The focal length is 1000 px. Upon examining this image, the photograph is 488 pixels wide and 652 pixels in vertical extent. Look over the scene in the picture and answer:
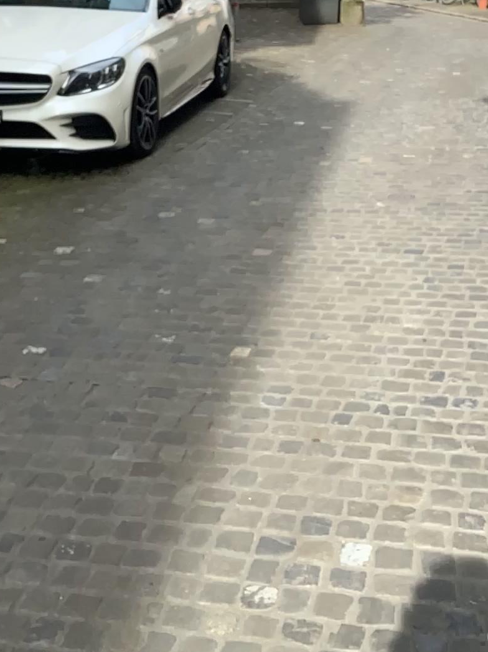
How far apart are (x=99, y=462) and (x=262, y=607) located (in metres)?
0.85

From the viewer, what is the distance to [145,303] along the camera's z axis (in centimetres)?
431

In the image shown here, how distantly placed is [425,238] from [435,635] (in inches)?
112

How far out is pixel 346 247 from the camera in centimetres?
482

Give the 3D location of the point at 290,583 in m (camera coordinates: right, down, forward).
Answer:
(0.11, 0.63, 2.51)

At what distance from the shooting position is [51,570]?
8.49 ft

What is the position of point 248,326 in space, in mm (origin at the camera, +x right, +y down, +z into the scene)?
(18, 3, 4033)

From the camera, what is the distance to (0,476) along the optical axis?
3023 mm

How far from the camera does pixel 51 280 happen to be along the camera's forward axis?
15.1 feet

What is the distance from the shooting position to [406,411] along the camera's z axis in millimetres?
3329

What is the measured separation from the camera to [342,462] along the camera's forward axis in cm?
304

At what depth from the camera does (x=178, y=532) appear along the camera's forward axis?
107 inches

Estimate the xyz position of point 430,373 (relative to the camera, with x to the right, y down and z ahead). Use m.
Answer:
(0.66, 0.17, 3.58)

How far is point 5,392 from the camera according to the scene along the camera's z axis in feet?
11.7
